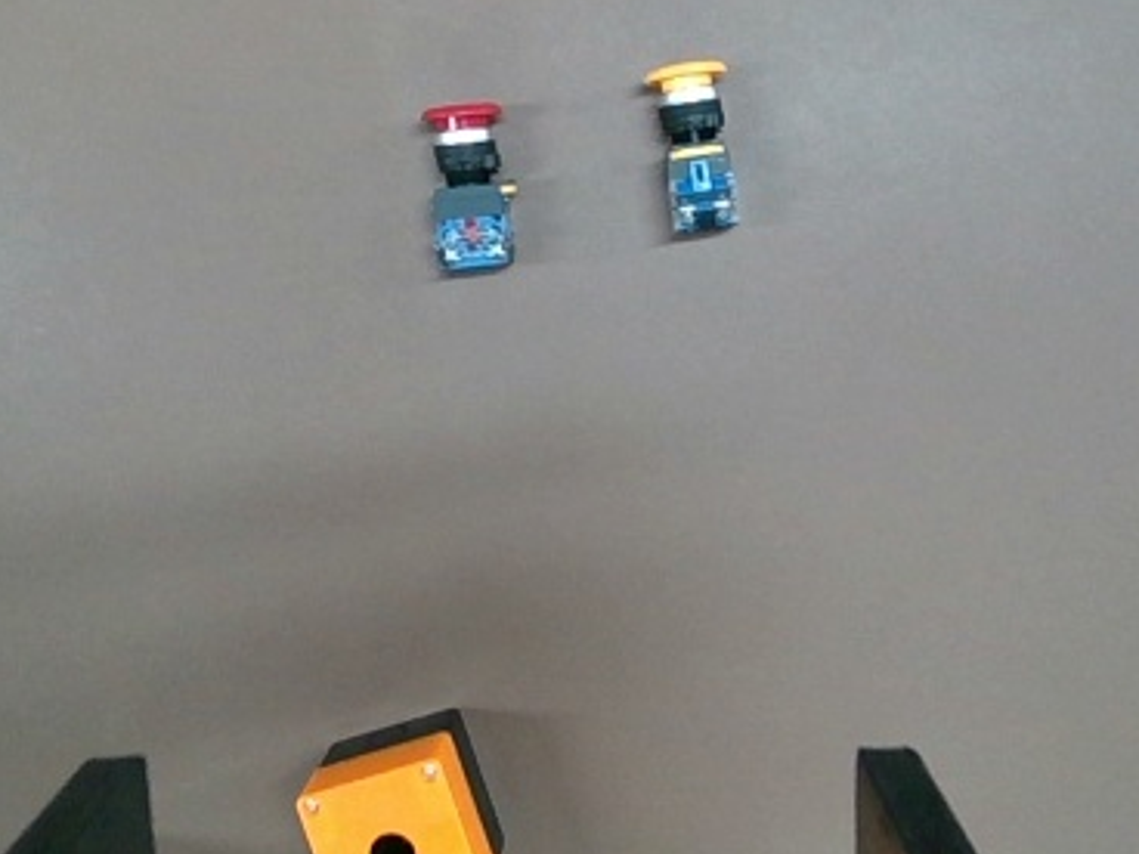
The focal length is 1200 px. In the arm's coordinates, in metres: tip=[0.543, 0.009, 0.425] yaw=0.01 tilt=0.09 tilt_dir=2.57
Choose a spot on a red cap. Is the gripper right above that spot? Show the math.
Red cap: at (456, 116)
Spot straight below the gripper: (622, 402)
Gap right in the image ≈ -0.075 m
Gap up in the image ≈ 0.140 m
Image right, in the arm's axes = (cos(yaw), sin(yaw)) = (cos(0.01), sin(0.01)) = (1.000, 0.010)
Image up, in the arm's axes = (-sin(yaw), cos(yaw)) = (-0.010, 1.000)
Move = gap right · image right + gap up · image up = -0.075 · (1.000, 0.010) + 0.140 · (-0.010, 1.000) = (-0.076, 0.139) m
Target = tip + move = (0.543, 0.009) + (-0.076, 0.139) = (0.467, 0.148) m
Distance to move = √((-0.076)² + 0.139²) = 0.158 m
Lined up (within 0.02 m)? 0.158 ≥ 0.02, so no
